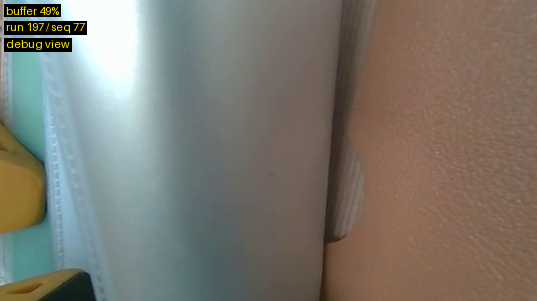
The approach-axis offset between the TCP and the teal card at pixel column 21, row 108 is 0.8 inches.
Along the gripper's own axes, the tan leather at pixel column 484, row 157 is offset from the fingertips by 1.1 inches to the right, 1.8 inches up and 0.7 inches back.
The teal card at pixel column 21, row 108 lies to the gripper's left.
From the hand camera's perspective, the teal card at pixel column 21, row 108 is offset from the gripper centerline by 1.5 inches up.
